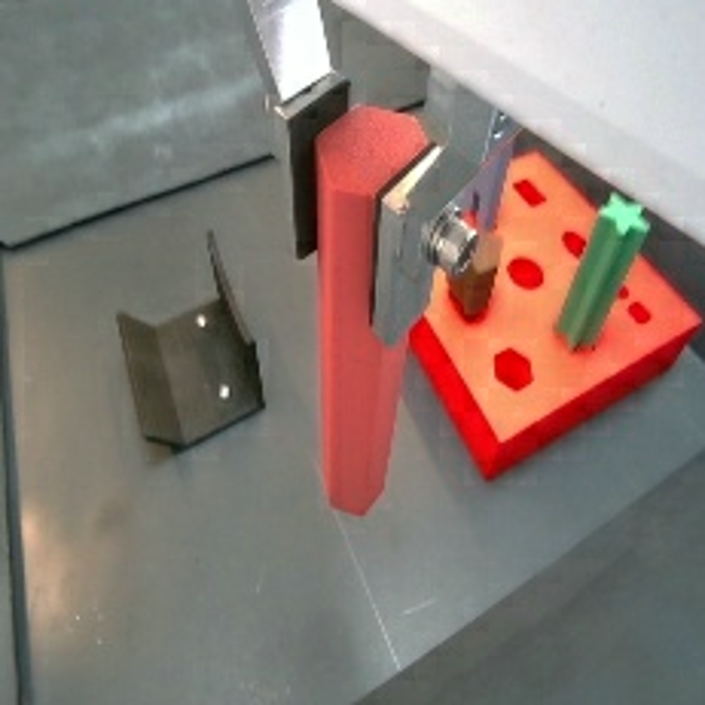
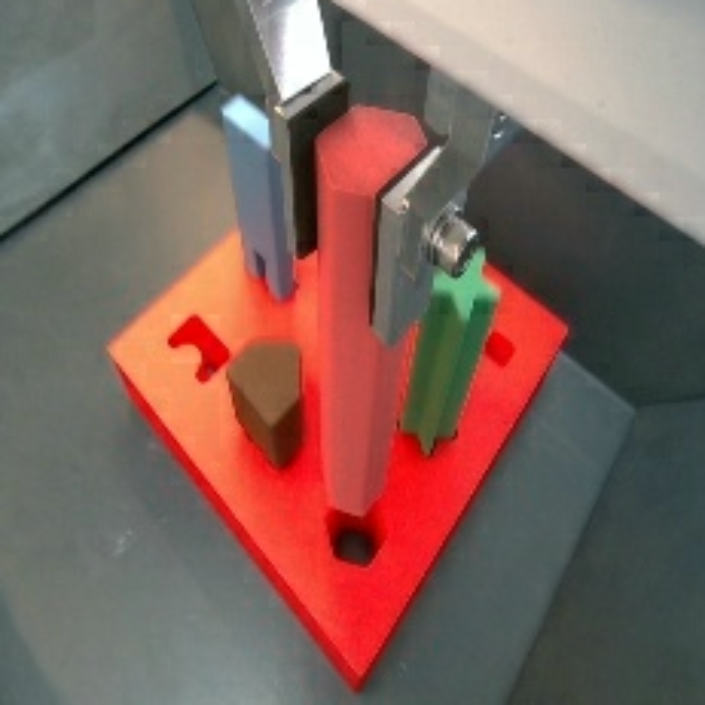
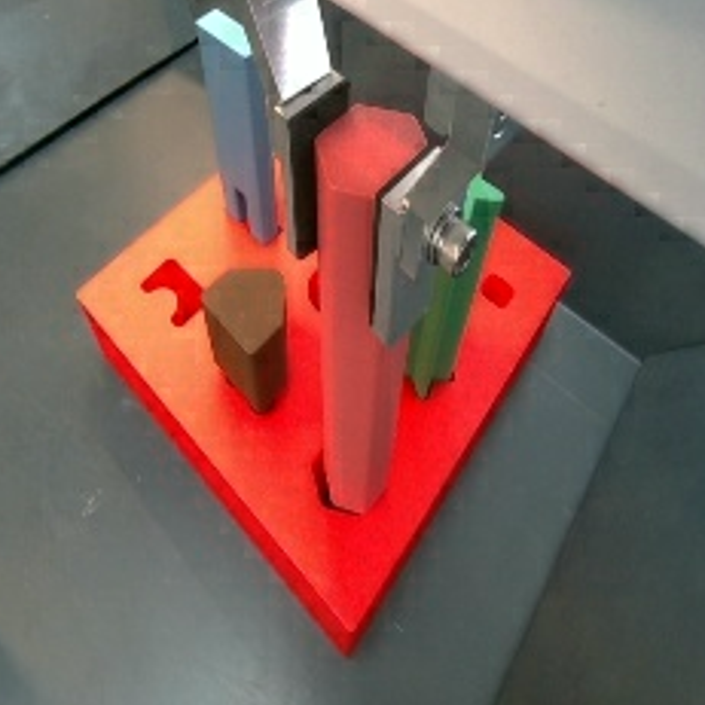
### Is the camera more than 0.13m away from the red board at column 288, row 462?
Yes.

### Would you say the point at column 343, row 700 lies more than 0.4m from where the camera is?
No.

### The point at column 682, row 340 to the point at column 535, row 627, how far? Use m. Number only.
0.189

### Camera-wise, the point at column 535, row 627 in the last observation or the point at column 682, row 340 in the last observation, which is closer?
point at column 535, row 627 in the last observation

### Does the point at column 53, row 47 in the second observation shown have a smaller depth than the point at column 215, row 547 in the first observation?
No.

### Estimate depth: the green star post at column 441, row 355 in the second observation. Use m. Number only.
0.240

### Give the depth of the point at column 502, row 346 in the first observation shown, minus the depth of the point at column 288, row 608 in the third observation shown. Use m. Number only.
0.162

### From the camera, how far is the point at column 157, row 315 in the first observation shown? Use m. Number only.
0.503

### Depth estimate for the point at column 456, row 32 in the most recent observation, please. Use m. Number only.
0.076

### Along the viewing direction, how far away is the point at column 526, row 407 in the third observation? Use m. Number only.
0.334

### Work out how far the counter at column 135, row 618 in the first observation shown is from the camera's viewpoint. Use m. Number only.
0.353

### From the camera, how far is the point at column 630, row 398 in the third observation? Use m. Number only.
0.336

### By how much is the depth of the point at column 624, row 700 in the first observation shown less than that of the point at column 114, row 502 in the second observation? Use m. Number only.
0.069

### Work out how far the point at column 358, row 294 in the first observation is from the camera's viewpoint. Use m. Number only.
0.145

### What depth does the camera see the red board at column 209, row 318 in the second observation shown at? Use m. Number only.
0.334

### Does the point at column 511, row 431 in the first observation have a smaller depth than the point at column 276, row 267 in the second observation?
No.

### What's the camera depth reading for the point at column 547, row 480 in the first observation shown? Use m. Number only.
0.421

